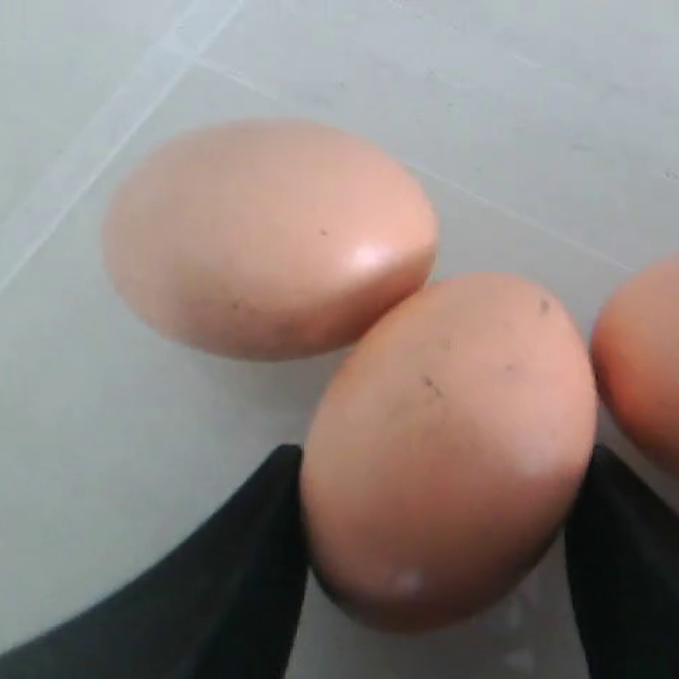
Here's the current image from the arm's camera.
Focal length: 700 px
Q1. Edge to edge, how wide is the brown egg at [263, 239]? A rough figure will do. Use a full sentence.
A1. Width-wise, the brown egg at [263, 239] comes in at 57 millimetres.

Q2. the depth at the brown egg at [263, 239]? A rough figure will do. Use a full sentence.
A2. The distance from the camera to the brown egg at [263, 239] comes out to 109 millimetres.

